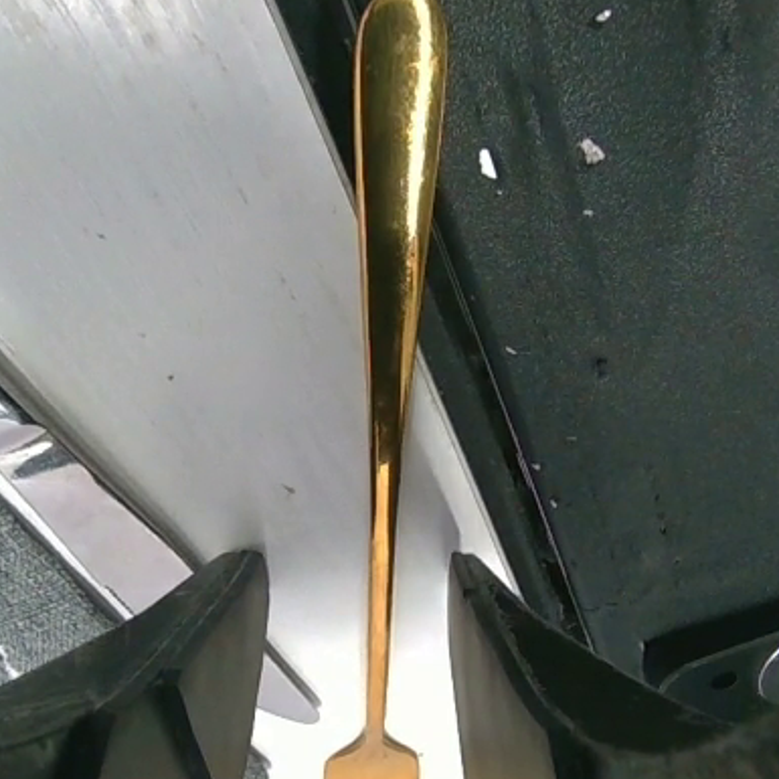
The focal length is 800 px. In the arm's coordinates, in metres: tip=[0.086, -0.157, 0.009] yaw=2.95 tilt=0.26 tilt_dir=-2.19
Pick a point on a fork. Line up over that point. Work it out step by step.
Fork: pixel (401, 45)
Going straight down, the gripper lands at: (352, 557)
Gap right in the picture ≈ 0.008 m
Gap up in the picture ≈ 0.087 m
Picture right, in the arm's axes = (cos(yaw), sin(yaw)) = (cos(2.95), sin(2.95)) = (-0.982, 0.190)
Picture up, in the arm's axes = (-sin(yaw), cos(yaw)) = (-0.190, -0.982)
Move = gap right × picture right + gap up × picture up = 0.008 × (-0.982, 0.190) + 0.087 × (-0.190, -0.982) = (-0.024, -0.084) m
Goal = tip + move = (0.086, -0.157) + (-0.024, -0.084) = (0.062, -0.241) m
Length of the move = √((-0.024)² + (-0.084)²) = 0.087 m
Lined up before moving (within 0.02 m)? 0.087 ≥ 0.02, so no
